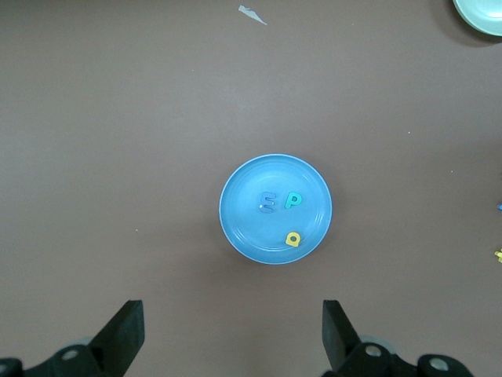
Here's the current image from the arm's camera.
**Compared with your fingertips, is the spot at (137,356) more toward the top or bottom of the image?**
bottom

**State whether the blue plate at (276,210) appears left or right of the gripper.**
right

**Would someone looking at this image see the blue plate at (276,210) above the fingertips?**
yes

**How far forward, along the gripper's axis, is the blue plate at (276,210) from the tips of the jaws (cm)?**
38.6 centimeters

